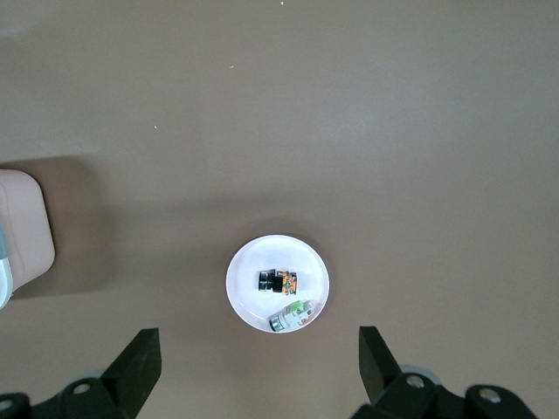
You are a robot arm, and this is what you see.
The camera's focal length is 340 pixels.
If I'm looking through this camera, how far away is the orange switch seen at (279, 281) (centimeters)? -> About 59 cm.
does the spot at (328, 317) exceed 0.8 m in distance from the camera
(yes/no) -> No
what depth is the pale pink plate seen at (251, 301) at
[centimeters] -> 62 cm.
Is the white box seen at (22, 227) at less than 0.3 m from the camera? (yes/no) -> No
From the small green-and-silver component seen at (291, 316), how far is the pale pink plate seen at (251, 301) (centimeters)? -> I'd say 8 cm.
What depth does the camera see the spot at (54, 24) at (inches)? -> 22 in, roughly.
